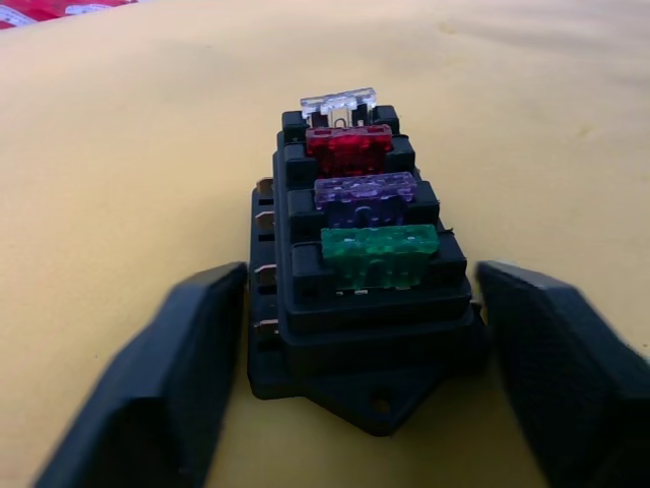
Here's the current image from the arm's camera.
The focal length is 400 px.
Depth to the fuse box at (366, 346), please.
Approximately 7.5 centimetres.
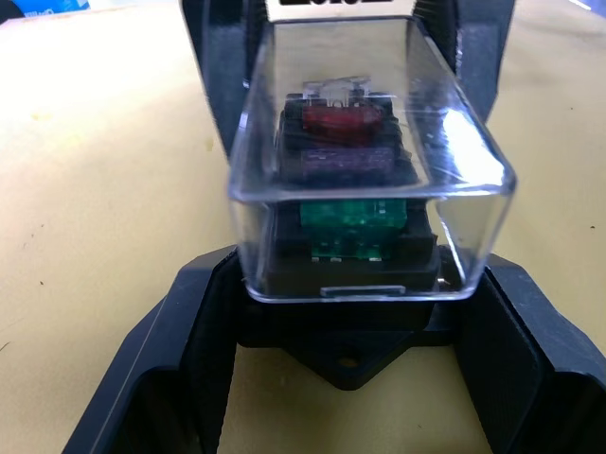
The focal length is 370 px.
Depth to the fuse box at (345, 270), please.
Approximately 7.0 centimetres.
